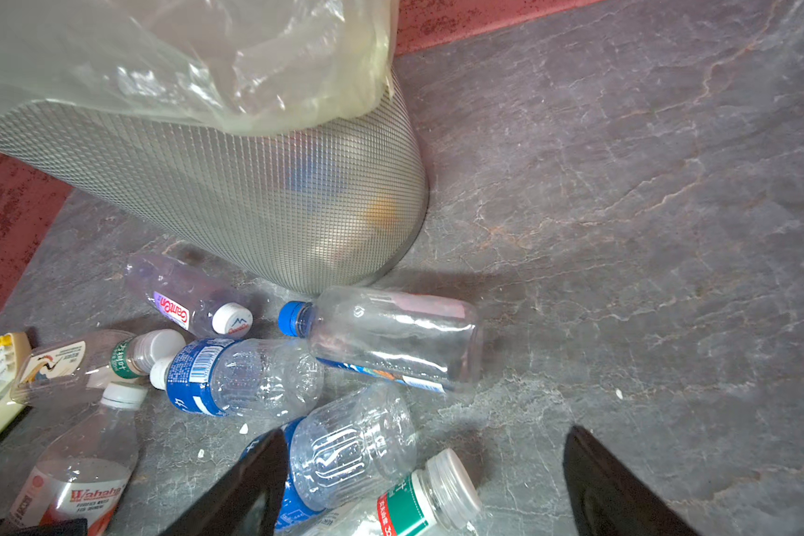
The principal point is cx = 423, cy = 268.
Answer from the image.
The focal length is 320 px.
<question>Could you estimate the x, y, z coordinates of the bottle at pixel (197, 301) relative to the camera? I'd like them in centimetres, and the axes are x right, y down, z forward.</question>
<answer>(-22.1, 3.2, 31.2)</answer>
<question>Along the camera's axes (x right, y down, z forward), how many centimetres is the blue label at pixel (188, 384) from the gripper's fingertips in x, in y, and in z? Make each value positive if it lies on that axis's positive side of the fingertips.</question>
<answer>(-19.3, 4.2, 16.9)</answer>
